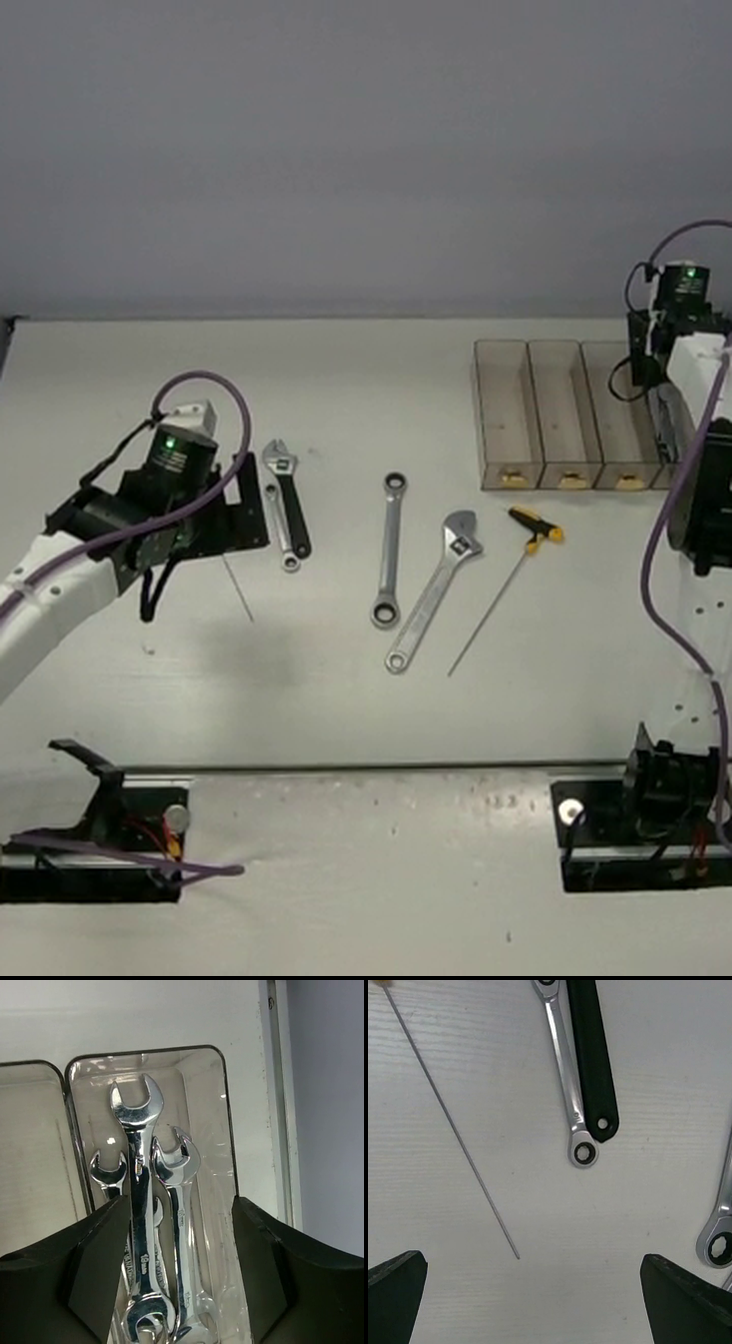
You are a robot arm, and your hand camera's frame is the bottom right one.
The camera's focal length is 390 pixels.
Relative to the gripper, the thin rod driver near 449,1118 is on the left.
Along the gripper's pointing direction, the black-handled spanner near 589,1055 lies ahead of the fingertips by 17 centimeters.
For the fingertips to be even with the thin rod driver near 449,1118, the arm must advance 13 centimeters.
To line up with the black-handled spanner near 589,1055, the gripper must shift right.
